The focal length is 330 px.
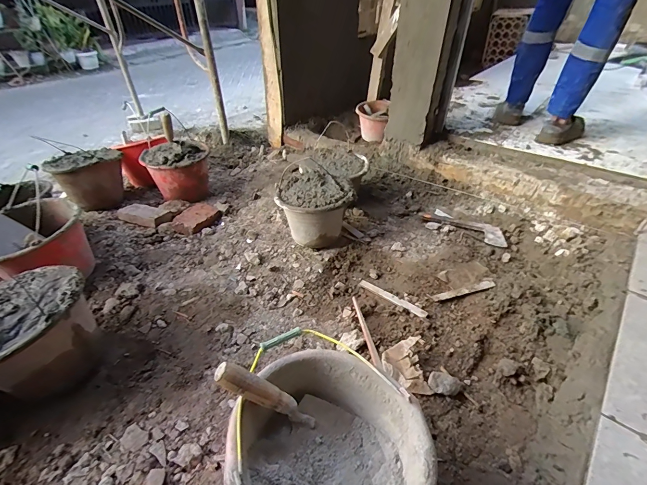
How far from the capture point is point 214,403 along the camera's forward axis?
703 millimetres

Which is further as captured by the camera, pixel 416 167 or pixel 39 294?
pixel 416 167

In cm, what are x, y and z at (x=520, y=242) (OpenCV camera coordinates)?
(65.5, 0.3, 112.8)

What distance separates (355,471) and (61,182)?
1.45 meters

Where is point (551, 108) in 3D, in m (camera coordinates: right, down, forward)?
(0.886, -0.522, 1.336)

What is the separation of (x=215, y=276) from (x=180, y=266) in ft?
0.44

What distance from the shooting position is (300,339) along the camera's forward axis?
82.5 centimetres

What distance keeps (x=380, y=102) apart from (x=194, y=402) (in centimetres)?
185.4

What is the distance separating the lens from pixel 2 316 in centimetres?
62.6

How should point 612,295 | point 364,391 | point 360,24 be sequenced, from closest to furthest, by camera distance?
point 364,391
point 612,295
point 360,24

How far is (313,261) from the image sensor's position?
3.458 ft

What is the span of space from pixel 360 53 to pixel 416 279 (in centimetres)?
172.1

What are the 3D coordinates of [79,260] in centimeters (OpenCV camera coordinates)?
(-71.2, 5.3, 93.3)

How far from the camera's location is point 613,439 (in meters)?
0.57

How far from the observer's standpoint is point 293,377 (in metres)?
0.57

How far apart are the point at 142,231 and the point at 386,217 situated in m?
0.92

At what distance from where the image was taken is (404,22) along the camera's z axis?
1286 mm

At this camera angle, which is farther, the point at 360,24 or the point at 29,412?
the point at 360,24

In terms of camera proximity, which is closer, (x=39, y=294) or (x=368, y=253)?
(x=39, y=294)

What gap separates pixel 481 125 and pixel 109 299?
64.76 inches

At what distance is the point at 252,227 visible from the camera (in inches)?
48.49

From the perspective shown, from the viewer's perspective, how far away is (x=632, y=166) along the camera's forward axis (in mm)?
1204

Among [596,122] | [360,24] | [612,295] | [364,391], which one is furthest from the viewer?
[360,24]
